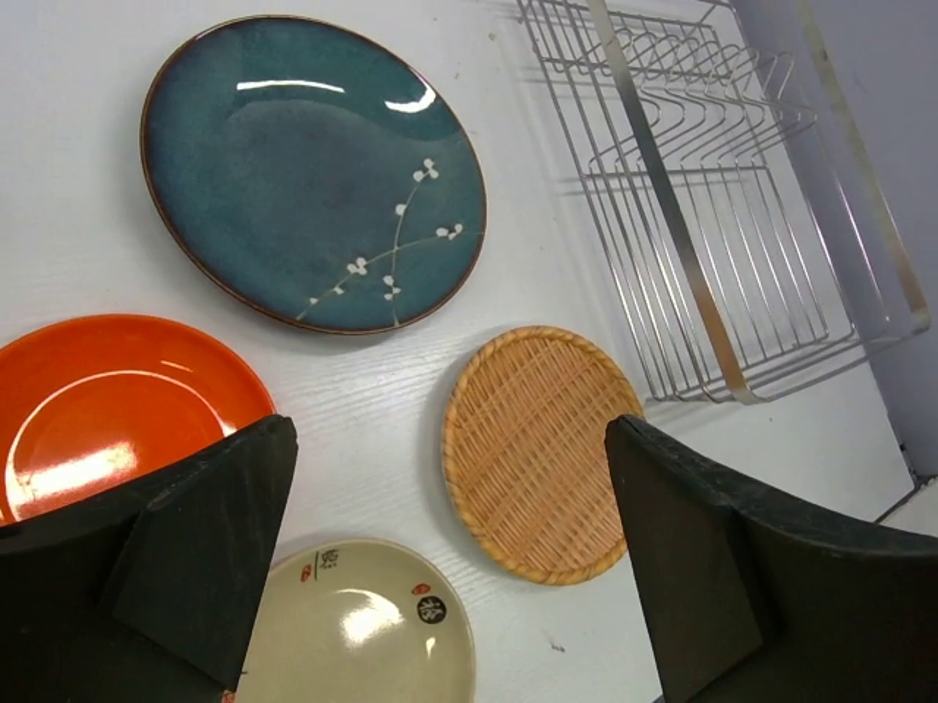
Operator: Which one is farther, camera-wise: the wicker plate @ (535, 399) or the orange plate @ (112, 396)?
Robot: wicker plate
